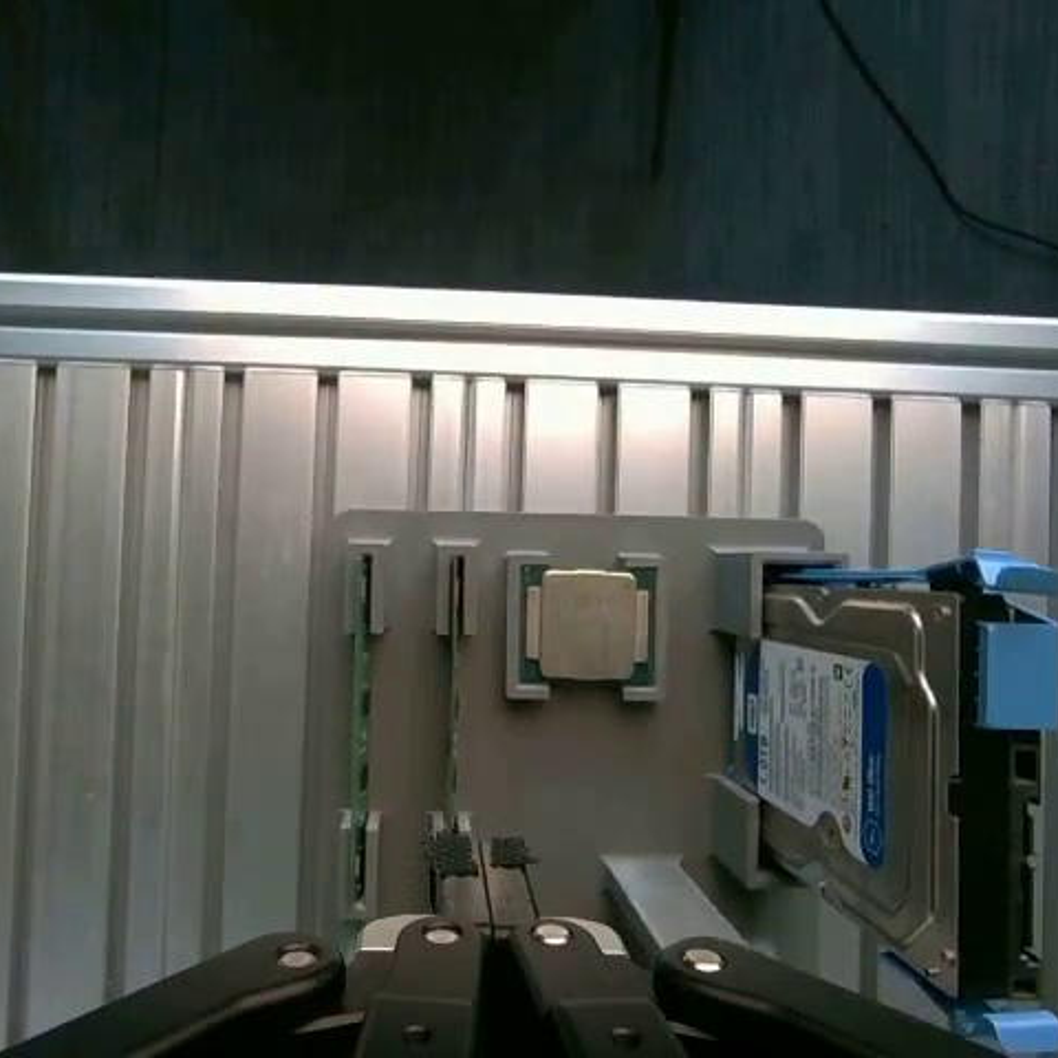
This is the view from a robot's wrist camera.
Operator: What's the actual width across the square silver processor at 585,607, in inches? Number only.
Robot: 1.6
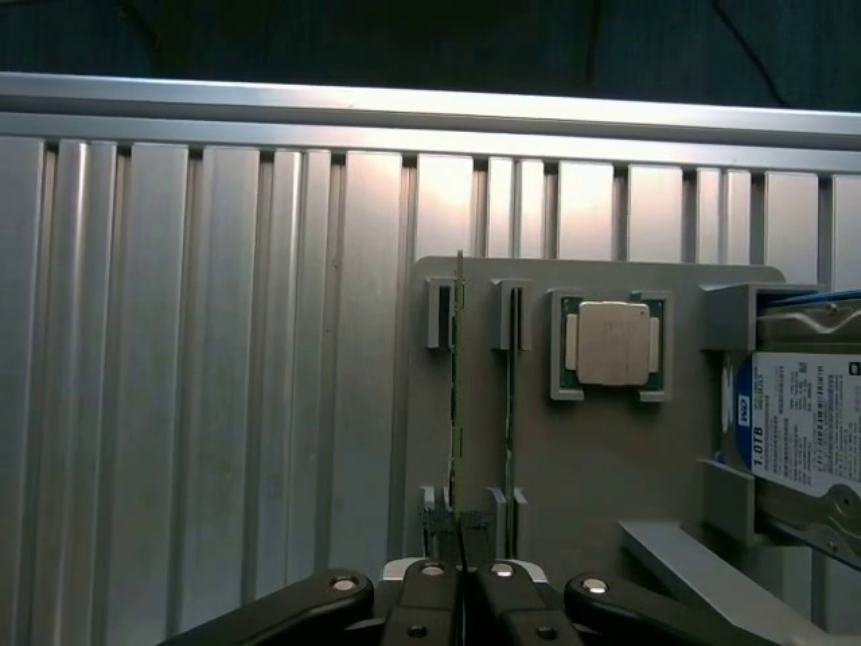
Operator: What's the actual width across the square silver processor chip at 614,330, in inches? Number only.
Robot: 1.5
